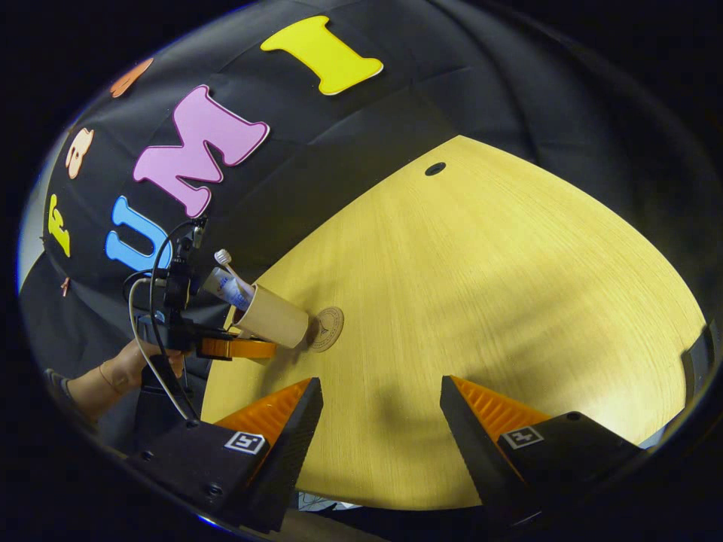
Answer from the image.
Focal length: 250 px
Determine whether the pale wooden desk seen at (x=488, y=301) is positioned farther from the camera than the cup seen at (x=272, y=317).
No.
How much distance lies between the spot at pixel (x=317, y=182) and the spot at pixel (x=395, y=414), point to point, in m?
Approx. 0.625 metres.
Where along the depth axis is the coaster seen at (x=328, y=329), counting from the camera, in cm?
Approx. 38.0 centimetres.
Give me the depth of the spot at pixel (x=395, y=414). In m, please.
Approx. 0.207 metres.
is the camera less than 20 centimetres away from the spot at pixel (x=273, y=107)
No.
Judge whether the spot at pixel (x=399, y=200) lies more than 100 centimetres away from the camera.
No.
